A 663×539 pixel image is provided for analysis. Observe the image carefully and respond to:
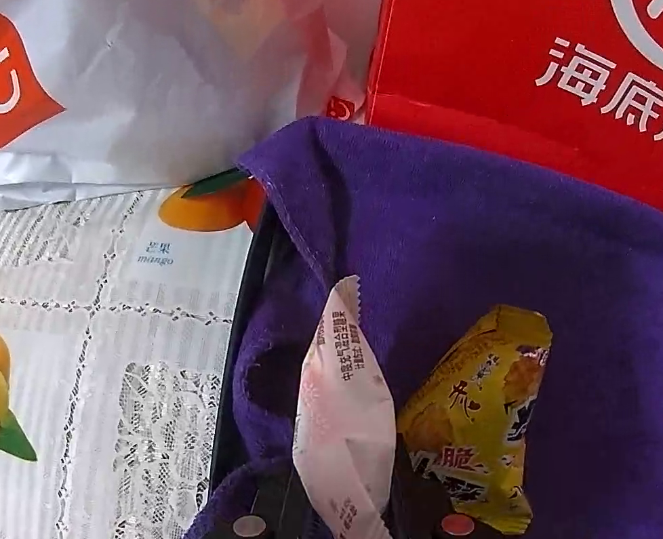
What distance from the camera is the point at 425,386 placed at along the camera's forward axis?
125mm

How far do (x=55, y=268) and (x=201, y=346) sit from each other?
91 mm

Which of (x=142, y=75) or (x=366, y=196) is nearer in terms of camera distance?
(x=142, y=75)

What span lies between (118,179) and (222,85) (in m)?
0.067

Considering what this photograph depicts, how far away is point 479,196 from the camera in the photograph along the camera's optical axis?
0.187m

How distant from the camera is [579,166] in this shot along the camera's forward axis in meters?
0.175

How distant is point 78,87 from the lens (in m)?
0.117

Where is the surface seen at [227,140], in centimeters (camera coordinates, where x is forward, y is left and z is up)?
(17.4, 4.5, 5.8)

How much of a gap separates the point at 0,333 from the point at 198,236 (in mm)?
111

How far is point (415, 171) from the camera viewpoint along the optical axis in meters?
0.182

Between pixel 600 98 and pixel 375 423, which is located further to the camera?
pixel 600 98

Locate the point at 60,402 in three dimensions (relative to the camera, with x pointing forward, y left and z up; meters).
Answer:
(0.141, 0.114, -0.050)

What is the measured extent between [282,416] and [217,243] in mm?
92

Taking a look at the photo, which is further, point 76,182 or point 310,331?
point 76,182

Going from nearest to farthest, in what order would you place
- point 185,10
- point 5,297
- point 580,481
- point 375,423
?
1. point 375,423
2. point 185,10
3. point 580,481
4. point 5,297

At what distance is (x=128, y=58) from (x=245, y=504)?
144 millimetres

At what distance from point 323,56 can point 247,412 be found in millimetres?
175

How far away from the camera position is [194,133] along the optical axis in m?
0.161

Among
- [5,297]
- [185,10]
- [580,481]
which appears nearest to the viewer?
[185,10]

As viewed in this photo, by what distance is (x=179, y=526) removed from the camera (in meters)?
0.122

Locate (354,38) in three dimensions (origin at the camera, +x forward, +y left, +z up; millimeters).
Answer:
(220, -12, 138)

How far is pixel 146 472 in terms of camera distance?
13.1 centimetres

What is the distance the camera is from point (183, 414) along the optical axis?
14.3 cm
